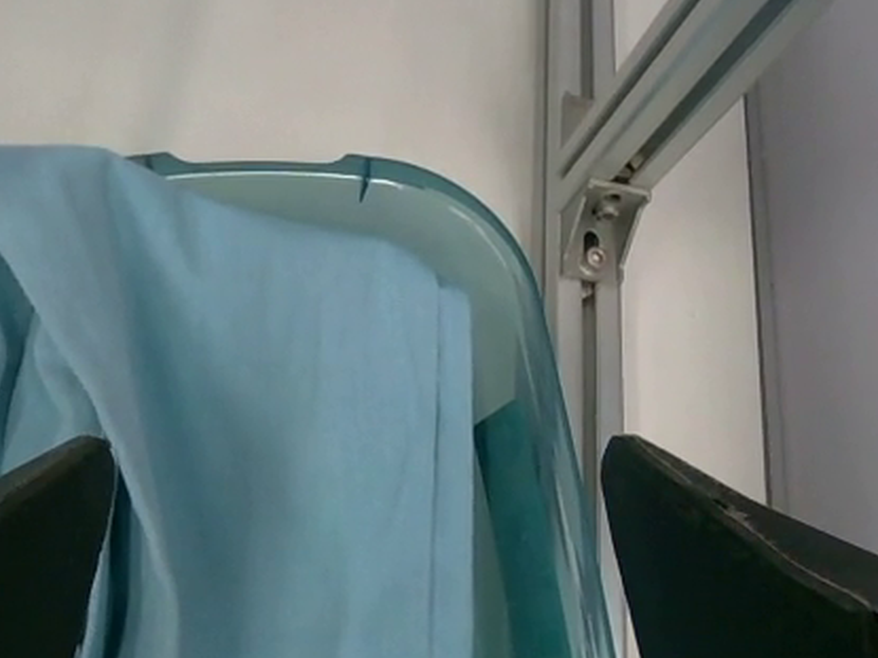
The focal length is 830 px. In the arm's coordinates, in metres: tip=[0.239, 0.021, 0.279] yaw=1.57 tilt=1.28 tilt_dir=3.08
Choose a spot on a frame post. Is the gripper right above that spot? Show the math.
Frame post: pixel (578, 34)
Going straight down, the gripper lands at: (247, 590)
Offset right in the picture ~ 0.185 m
Offset up in the picture ~ 0.337 m
Picture right, in the arm's axes = (cos(yaw), sin(yaw)) = (cos(1.57), sin(1.57)) = (0.001, 1.000)
Picture up, in the arm's axes = (-sin(yaw), cos(yaw)) = (-1.000, 0.001)
Move = offset right * picture right + offset up * picture up = 0.185 * (0.001, 1.000) + 0.337 * (-1.000, 0.001) = (-0.337, 0.185) m
Target = tip + move = (0.239, 0.021) + (-0.337, 0.185) = (-0.098, 0.206) m
Length of the move = sqrt((-0.337)**2 + 0.185**2) = 0.384 m
Lined up (within 0.02 m)? 0.384 >= 0.02, so no
